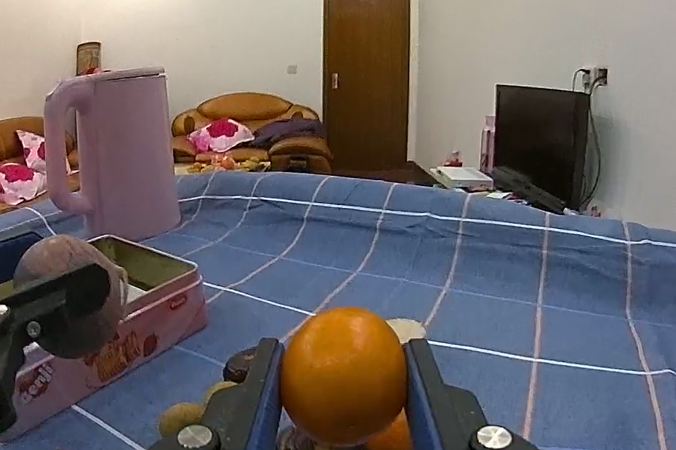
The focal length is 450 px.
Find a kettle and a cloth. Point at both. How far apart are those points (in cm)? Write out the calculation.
Kettle: at (125, 196), depth ≈ 51.4 cm
Cloth: at (275, 130), depth ≈ 365.0 cm
Offset across the image ≈ 87.2 cm
Depth offset = 365.0 - 51.4 = 313.6 cm
Total distance = √(offset across the image² + depth offset²) = √(87.2² + 313.6²) = 325.5 cm
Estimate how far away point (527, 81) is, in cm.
209.1
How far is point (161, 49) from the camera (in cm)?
402.5
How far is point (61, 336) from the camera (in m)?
0.143
